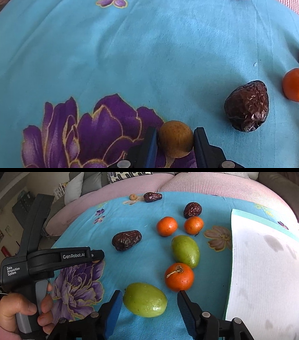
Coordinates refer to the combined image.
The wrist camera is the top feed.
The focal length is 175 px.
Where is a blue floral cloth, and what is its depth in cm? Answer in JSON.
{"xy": [119, 45], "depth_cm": 15.5}
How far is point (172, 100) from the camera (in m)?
0.138
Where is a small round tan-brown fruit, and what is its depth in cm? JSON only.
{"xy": [175, 138], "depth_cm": 11.0}
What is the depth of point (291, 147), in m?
0.134
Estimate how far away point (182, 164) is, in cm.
11.4
